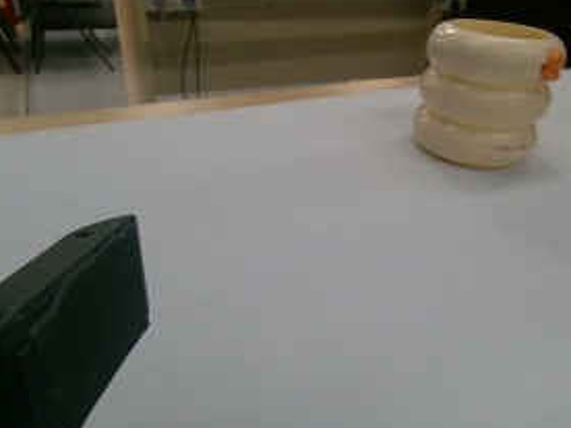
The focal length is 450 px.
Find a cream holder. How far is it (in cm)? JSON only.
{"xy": [497, 58], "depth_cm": 31.6}
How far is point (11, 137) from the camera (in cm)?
36.4
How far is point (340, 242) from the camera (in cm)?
26.8
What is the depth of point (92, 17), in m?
2.961
